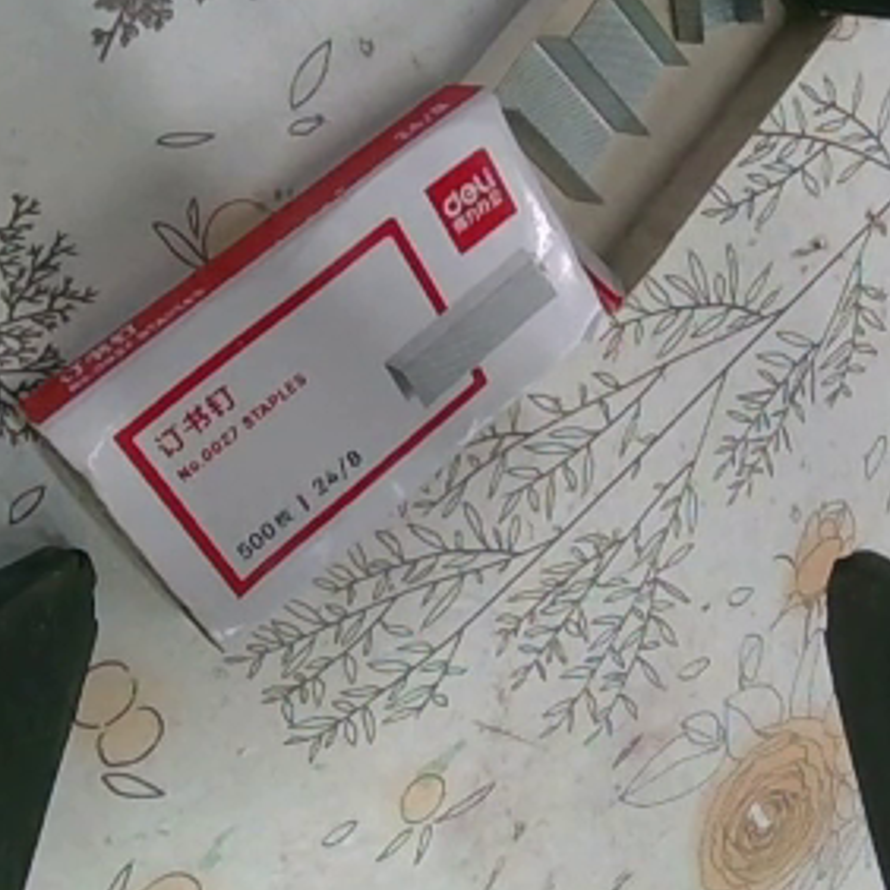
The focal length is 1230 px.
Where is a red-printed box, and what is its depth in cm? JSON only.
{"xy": [260, 421], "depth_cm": 14.6}
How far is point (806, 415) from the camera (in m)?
0.22
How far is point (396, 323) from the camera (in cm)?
15.3
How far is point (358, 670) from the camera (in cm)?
18.0
